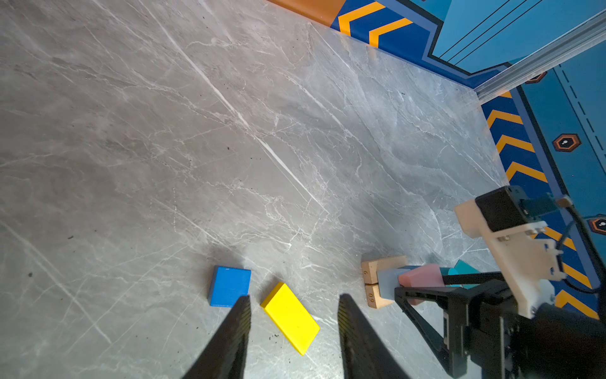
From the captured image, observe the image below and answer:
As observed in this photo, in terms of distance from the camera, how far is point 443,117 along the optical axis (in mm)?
504

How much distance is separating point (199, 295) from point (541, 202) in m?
0.300

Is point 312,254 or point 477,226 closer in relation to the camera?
point 477,226

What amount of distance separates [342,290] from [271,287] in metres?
0.095

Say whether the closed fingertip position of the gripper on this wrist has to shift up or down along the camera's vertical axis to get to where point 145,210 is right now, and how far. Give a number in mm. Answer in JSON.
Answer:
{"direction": "up", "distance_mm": 29}

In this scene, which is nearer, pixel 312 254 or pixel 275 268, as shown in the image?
pixel 275 268

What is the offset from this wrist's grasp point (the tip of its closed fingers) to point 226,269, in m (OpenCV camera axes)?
(-0.060, 0.018, 0.093)

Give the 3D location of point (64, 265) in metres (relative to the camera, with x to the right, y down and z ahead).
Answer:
(-0.179, 0.058, 0.165)

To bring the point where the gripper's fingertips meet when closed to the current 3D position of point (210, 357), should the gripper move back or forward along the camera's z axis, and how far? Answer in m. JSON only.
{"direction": "back", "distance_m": 0.032}

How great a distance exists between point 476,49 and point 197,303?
2.555 feet

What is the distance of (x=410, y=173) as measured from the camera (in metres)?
0.390

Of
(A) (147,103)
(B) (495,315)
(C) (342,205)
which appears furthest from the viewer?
(C) (342,205)

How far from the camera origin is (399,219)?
1.129 feet

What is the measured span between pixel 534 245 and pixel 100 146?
38.1 centimetres

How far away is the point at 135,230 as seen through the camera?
190mm

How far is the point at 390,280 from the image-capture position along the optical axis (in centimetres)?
25.8

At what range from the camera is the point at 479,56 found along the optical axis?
0.566 m

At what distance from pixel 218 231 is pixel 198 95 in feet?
0.490

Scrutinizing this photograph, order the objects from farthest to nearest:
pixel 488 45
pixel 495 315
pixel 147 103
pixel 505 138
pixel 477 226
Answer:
pixel 505 138 → pixel 488 45 → pixel 147 103 → pixel 477 226 → pixel 495 315

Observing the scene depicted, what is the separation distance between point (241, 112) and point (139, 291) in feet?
0.664

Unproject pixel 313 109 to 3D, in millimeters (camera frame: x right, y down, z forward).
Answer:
(27, -110, 325)

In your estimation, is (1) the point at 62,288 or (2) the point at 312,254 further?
(2) the point at 312,254

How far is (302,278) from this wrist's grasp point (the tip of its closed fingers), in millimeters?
160

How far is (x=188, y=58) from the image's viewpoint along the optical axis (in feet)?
0.843

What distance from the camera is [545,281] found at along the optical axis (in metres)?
0.179

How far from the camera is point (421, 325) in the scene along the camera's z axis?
8.34 inches

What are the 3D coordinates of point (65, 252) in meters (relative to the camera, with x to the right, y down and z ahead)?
(-0.181, 0.049, 0.167)
